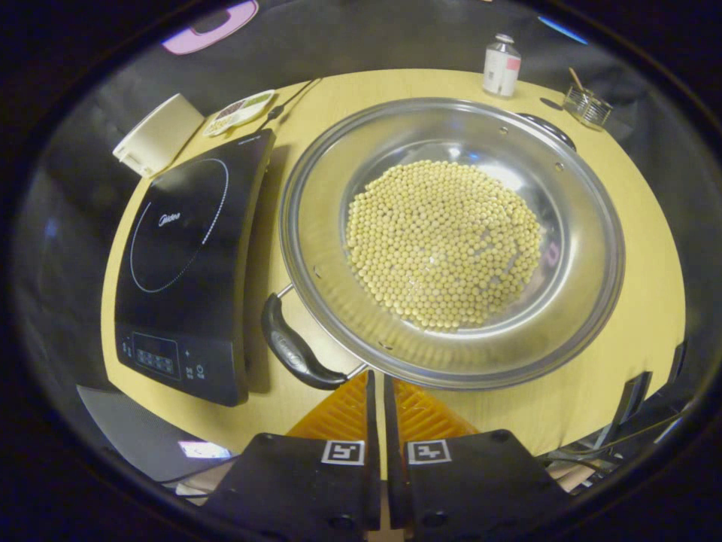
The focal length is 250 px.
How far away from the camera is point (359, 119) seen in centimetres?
19.3

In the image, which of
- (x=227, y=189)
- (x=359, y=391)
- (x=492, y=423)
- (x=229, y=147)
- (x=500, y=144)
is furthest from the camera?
(x=229, y=147)

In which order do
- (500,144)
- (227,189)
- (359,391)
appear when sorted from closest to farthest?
(359,391) → (500,144) → (227,189)

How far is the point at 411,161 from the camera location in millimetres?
236

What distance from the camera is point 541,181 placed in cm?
17.9

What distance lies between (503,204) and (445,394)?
0.214 meters

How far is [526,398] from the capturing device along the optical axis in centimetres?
15.5

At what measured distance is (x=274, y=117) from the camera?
1.025 ft

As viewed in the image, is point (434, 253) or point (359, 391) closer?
point (359, 391)

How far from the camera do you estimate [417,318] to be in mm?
189

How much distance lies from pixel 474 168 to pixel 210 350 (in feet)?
1.087

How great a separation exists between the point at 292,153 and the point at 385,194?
17.3 centimetres

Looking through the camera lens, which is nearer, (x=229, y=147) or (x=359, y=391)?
(x=359, y=391)

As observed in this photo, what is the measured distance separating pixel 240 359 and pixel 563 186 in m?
0.351

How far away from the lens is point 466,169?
0.724 ft

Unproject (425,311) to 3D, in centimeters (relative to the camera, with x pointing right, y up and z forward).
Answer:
(5.3, -3.8, 19.0)

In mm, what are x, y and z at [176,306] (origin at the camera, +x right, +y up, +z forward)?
(-190, -39, 190)

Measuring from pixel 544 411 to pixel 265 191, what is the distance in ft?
1.407

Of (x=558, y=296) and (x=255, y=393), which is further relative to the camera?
(x=255, y=393)

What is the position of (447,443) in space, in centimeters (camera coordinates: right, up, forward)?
(2.7, -6.2, 5.4)

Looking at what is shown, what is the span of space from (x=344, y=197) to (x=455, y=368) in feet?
0.641

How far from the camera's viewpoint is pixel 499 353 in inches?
5.56

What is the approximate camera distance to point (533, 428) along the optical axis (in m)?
0.140
